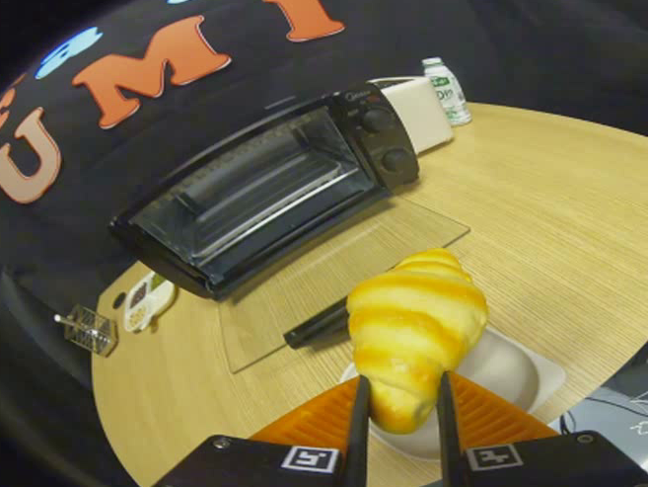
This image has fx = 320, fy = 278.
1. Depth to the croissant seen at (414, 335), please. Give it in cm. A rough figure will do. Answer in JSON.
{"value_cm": 13}
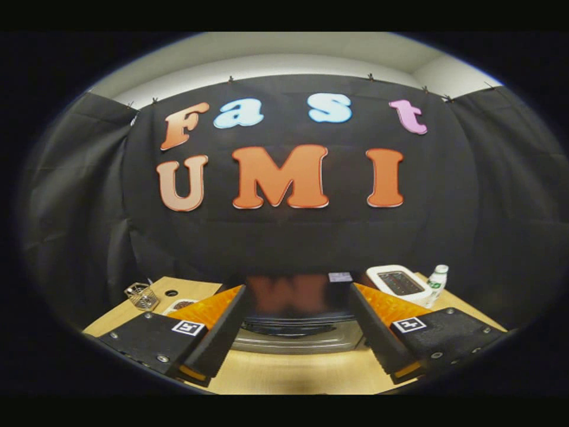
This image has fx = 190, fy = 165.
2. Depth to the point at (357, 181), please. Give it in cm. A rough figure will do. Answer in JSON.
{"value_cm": 69}
